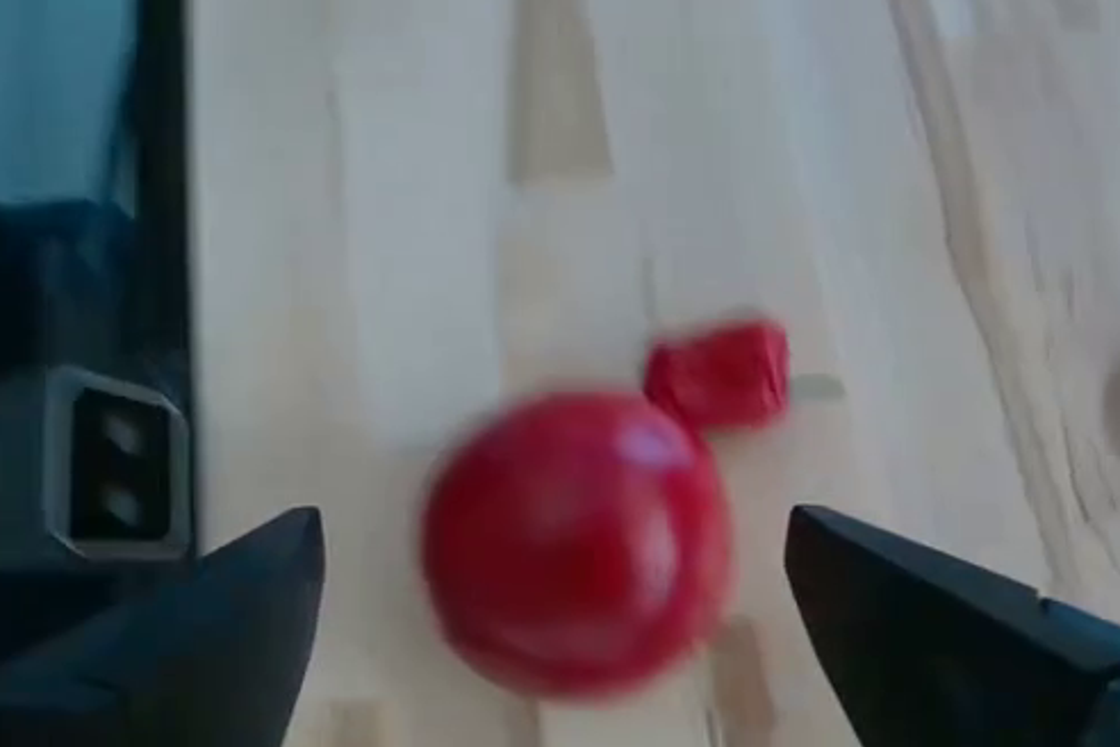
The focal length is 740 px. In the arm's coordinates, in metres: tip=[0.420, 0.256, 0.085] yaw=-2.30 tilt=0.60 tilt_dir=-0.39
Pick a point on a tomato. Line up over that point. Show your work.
Tomato: at (579, 565)
Spot straight below the gripper: (591, 545)
Gap right in the image ≈ -0.003 m
Gap up in the image ≈ -0.004 m
Image right, in the arm's axes = (cos(yaw), sin(yaw)) = (cos(-2.30), sin(-2.30)) = (-0.666, -0.746)
Image up, in the arm's axes = (-sin(yaw), cos(yaw)) = (0.746, -0.666)
Move = gap right × image right + gap up × image up = -0.003 × (-0.666, -0.746) + (-0.004) × (0.746, -0.666) = (-0.001, 0.005) m
Goal = tip + move = (0.420, 0.256) + (-0.001, 0.005) = (0.419, 0.261) m
Length of the move = √((-0.001)² + 0.005²) = 0.005 m
Lined up already (within 0.02 m)? 0.005 < 0.02, so yes
